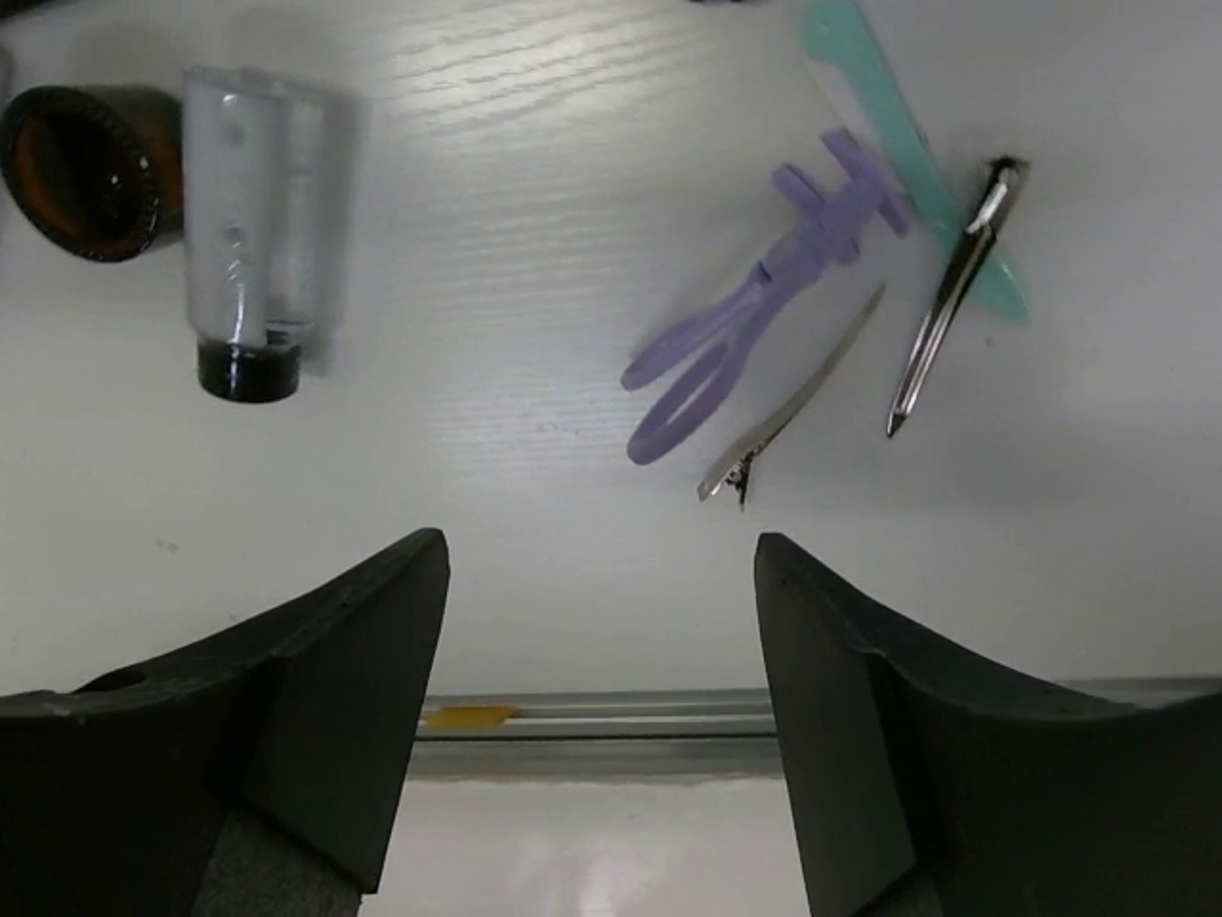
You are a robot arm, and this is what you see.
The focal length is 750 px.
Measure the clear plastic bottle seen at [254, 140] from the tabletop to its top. The clear plastic bottle seen at [254, 140] stands 1.3 inches high.
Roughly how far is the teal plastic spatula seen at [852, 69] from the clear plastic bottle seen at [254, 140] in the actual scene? In the real scene, the teal plastic spatula seen at [852, 69] and the clear plastic bottle seen at [254, 140] are separated by 6.1 inches, point to point.
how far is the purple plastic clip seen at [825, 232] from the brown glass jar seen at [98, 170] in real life The brown glass jar seen at [98, 170] and the purple plastic clip seen at [825, 232] sit about 7.9 inches from each other.
